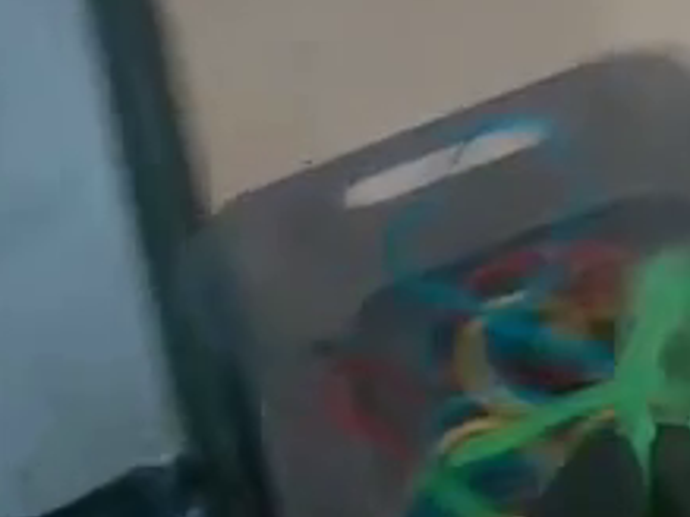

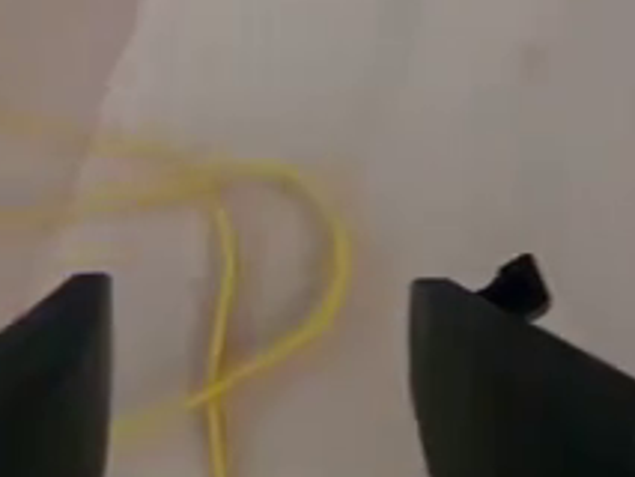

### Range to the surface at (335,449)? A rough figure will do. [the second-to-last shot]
roughly 314 mm

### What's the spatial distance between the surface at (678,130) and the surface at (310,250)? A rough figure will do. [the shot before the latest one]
roughly 114 mm

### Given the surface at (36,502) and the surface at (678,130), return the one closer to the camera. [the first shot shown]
the surface at (678,130)

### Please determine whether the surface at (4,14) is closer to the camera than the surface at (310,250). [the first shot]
no

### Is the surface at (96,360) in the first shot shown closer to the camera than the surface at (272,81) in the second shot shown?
no

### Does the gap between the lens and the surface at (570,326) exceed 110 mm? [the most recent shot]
yes

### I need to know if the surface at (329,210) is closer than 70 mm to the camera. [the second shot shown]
no

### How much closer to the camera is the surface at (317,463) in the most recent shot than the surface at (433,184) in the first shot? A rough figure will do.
98 mm

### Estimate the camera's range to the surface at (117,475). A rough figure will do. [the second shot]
roughly 172 mm

